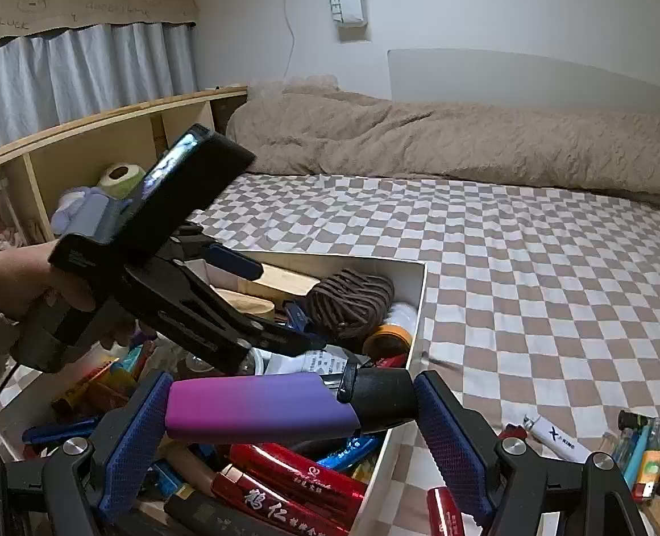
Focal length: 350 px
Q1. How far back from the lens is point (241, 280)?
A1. Roughly 13.7 in.

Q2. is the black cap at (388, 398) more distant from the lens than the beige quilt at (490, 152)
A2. Nope.

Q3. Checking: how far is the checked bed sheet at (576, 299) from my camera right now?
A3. Roughly 16.3 in.

